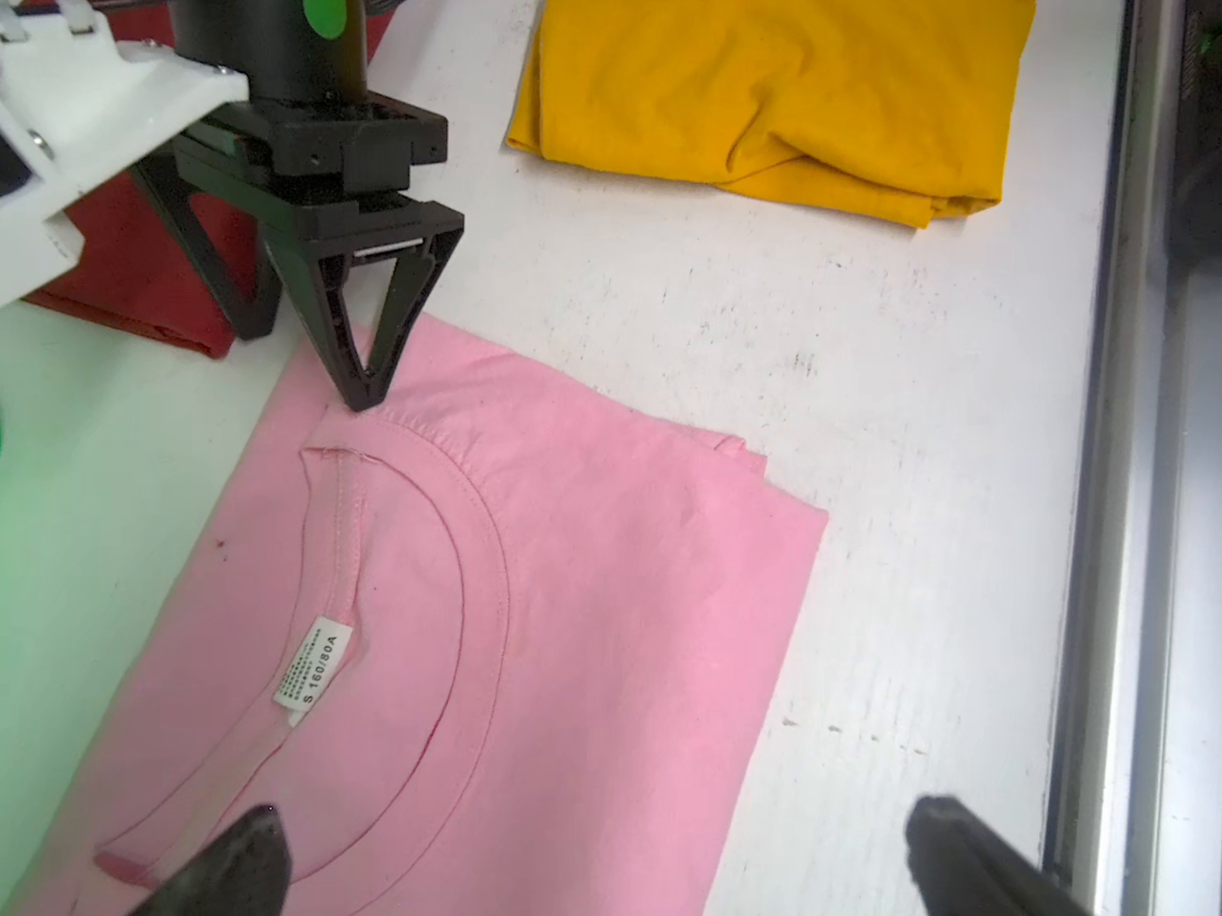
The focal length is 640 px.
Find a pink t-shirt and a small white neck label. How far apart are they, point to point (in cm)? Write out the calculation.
Pink t-shirt: at (556, 554), depth ≈ 25.0 cm
Small white neck label: at (323, 649), depth ≈ 24.0 cm
Gap across the image ≈ 9.3 cm
Depth gap = 25.0 - 24.0 = 1.0 cm
Distance = √(gap across the image² + depth gap²) = √(9.3² + 1.0²) = 9.4 cm
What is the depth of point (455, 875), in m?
0.224
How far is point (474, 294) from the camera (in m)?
0.287
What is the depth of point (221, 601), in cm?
25.3
